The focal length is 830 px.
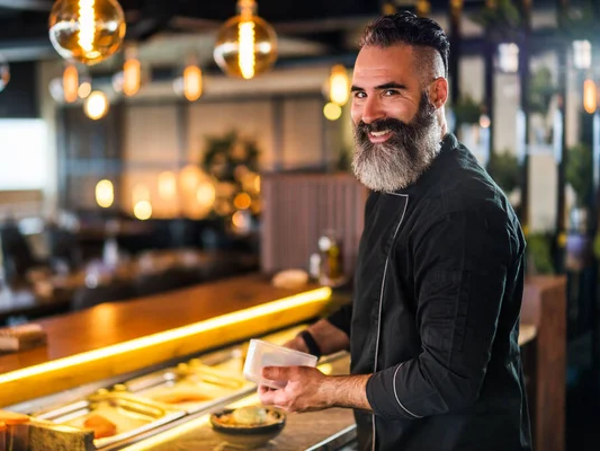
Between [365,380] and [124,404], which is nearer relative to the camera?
[365,380]

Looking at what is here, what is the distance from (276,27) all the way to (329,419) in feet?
20.7

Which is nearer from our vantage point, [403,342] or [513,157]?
[403,342]

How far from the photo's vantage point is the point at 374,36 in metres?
1.95

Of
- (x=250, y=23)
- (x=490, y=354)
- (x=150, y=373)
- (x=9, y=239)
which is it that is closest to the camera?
(x=490, y=354)

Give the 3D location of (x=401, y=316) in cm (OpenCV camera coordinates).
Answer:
(24, 22, 197)

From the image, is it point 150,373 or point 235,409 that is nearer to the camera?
point 235,409

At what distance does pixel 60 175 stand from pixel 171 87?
254cm

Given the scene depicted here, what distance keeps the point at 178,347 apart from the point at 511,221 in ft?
4.94

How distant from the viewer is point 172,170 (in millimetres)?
12980

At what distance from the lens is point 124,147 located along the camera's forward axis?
1342 centimetres

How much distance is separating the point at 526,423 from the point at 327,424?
71cm

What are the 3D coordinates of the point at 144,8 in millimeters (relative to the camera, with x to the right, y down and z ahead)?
(-1179, -1645, 6289)

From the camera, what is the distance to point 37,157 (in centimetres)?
1370

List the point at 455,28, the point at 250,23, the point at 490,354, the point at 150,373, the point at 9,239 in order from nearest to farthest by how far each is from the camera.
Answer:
the point at 490,354 < the point at 150,373 < the point at 250,23 < the point at 455,28 < the point at 9,239

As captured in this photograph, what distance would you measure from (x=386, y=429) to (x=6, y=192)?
1209 centimetres

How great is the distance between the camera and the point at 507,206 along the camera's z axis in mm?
1917

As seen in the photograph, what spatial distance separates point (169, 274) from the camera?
5640 millimetres

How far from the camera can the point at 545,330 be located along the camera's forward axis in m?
3.79

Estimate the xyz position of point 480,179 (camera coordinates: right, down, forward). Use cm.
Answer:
(42, -11, 192)

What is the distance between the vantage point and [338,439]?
2.50 meters

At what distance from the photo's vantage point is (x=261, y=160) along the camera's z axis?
40.0 feet

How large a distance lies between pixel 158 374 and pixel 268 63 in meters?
1.51
